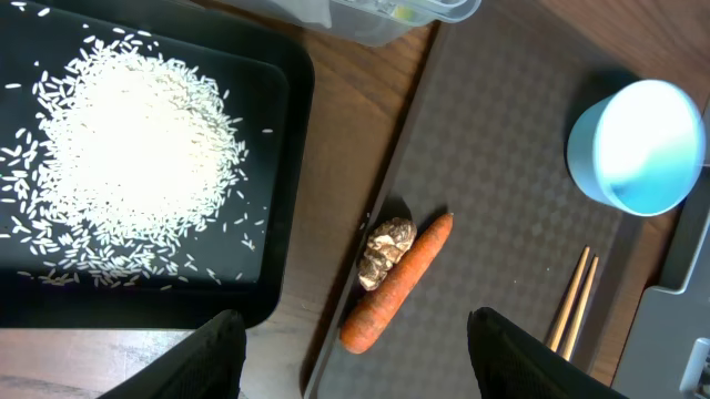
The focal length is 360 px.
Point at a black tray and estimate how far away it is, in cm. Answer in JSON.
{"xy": [245, 55], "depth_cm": 24.4}
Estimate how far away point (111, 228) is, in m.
0.230
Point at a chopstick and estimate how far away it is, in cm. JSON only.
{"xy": [560, 323], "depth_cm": 36.8}
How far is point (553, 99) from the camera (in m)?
0.340
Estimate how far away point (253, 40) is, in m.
0.228
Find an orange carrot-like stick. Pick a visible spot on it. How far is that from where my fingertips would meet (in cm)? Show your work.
Where the fingertips would meet: pixel (353, 327), depth ≈ 9.5 cm
Orange carrot-like stick: pixel (368, 320), depth ≈ 26.8 cm
Ahead = object depth - fingertip depth = 26.8 - 9.5 = 17.3 cm
Right of the fingertips ≈ 0.9 cm
Down from the fingertips ≈ 5.6 cm
Distance = √(ahead² + right² + down²) = √(17.3² + 0.9² + 5.6²) = 18.2 cm
